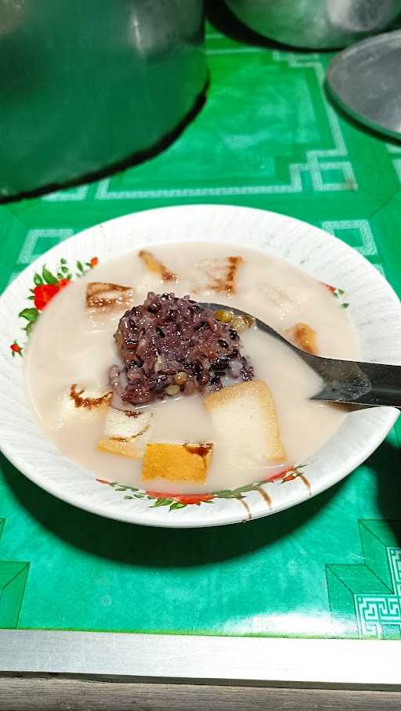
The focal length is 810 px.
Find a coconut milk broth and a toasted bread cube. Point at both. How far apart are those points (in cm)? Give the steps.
Coconut milk broth: at (187, 416), depth ≈ 35.5 cm
Toasted bread cube: at (247, 424), depth ≈ 34.3 cm
Difference across the image ≈ 2.6 cm
Depth difference = 35.5 - 34.3 = 1.2 cm
Distance = √(difference across the image² + depth difference²) = √(2.6² + 1.2²) = 2.9 cm
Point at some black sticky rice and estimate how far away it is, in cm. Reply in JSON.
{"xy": [175, 350], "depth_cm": 35.6}
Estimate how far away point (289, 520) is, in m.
0.352
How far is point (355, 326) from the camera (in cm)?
37.5
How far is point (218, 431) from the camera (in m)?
0.346
